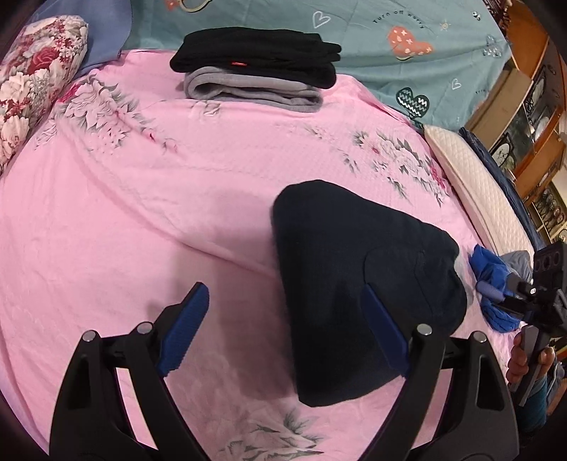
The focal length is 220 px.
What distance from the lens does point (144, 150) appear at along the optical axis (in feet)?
0.700

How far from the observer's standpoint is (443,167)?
0.525 metres

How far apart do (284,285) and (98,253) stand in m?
0.169

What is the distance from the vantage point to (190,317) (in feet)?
0.281

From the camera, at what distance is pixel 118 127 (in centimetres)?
21.4

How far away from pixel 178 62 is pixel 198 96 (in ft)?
0.222

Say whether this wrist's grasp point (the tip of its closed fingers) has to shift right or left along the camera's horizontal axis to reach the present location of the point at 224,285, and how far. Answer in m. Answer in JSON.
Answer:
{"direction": "left", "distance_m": 0.048}

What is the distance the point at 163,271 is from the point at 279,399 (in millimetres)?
139

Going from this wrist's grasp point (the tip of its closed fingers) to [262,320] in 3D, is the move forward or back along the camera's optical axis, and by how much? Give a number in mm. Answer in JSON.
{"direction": "forward", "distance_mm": 34}

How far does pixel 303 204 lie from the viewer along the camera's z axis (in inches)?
6.99

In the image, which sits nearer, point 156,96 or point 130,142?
point 130,142

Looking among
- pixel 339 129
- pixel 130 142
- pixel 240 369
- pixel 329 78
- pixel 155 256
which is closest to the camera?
pixel 240 369

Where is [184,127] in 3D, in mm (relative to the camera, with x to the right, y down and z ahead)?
(-133, -132, 251)

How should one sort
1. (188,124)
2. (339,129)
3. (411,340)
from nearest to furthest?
(411,340)
(188,124)
(339,129)

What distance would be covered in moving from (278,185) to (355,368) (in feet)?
0.670

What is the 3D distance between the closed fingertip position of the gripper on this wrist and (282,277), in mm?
40

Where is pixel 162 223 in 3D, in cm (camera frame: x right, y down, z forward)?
(-11.1, -0.3, 17.9)

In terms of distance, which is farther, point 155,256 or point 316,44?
point 316,44

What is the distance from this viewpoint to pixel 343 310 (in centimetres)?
13.6

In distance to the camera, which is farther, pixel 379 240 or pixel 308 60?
pixel 308 60

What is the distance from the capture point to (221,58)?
237 millimetres

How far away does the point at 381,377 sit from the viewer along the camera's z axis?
0.113m

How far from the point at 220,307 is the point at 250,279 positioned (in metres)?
0.036

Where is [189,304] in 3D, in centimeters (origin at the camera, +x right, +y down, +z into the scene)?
(-4.3, 3.6, 8.9)

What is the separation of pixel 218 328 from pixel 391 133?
21.69 inches

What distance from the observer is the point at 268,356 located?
0.148m

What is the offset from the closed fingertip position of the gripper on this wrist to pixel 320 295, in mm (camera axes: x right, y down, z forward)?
(26, 13, 13)
